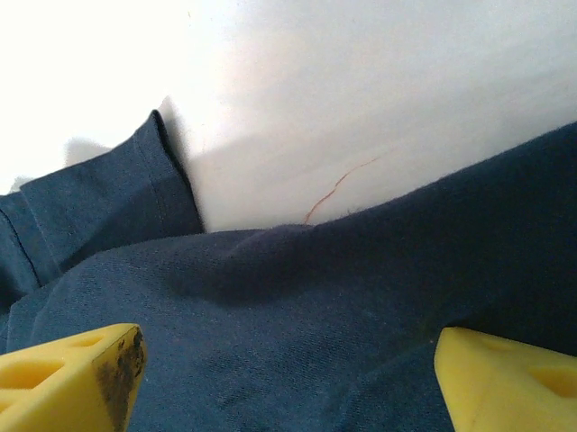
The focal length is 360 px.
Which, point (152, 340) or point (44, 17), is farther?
point (44, 17)

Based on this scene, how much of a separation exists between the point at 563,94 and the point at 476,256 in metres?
0.04

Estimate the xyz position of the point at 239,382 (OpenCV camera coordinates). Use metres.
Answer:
(-0.016, 0.055, 0.115)

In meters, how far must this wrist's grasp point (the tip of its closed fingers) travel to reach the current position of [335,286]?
0.02

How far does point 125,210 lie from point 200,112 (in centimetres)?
6.3

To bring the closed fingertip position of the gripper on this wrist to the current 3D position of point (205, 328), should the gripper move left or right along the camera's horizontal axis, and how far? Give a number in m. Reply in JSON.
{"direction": "left", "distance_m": 0.030}

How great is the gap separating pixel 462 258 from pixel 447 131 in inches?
1.21

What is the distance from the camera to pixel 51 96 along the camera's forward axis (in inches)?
7.60

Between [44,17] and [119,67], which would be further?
[44,17]

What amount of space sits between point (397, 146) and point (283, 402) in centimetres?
8.3

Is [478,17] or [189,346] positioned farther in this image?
[189,346]

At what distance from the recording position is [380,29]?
0.299 ft

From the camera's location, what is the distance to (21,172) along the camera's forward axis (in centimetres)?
22.8

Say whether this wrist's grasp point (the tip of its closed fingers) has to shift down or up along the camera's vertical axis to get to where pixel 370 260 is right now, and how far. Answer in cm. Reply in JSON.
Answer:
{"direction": "up", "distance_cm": 2.2}

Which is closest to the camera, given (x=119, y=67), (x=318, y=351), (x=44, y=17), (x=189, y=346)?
(x=318, y=351)

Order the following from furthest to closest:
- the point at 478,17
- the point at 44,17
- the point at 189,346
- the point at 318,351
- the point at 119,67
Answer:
the point at 44,17 > the point at 119,67 > the point at 189,346 > the point at 318,351 > the point at 478,17

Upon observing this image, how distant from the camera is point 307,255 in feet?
0.33

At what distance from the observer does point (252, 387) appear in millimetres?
113

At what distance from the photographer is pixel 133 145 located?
15.1 cm

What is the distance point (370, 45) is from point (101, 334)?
3.90 inches

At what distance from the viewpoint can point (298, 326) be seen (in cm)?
10.3

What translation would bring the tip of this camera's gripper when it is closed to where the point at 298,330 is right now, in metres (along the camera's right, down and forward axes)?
(0.002, 0.000, 0.009)

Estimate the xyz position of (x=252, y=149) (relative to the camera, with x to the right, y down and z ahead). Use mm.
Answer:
(-11, -22, 119)

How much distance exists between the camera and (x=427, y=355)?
3.53 inches

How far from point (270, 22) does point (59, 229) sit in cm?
15.4

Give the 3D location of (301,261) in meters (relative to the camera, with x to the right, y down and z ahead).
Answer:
(0.004, 0.013, 0.102)

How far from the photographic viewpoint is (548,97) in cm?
7.4
